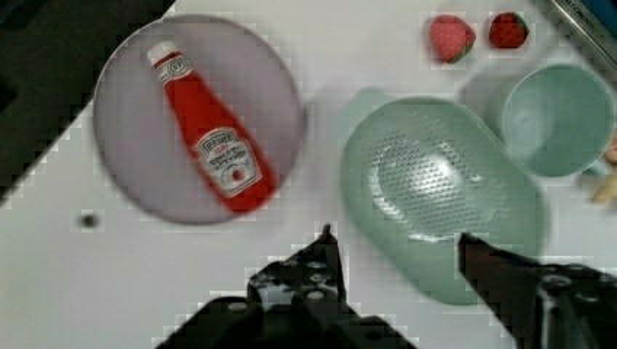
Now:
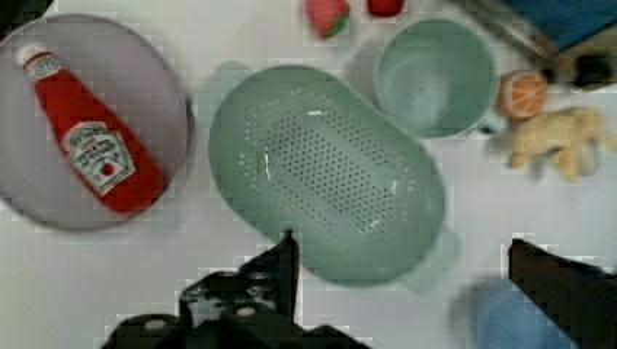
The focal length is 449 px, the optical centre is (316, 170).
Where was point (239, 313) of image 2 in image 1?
on the gripper
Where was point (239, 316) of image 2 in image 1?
on the gripper
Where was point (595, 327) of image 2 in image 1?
on the gripper
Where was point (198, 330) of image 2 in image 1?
on the gripper
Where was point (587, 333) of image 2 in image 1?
on the gripper
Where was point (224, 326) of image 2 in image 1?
on the gripper
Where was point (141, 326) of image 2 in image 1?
on the gripper
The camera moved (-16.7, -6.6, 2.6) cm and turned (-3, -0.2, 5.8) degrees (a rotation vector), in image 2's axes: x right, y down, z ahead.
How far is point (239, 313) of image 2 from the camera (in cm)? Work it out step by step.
In image 1: it moves with the camera, so can't triangulate
Depth by eye ≈ 10.1 cm
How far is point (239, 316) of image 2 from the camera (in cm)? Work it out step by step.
In image 1: it moves with the camera, so can't triangulate
Depth by eye ≈ 10.0 cm
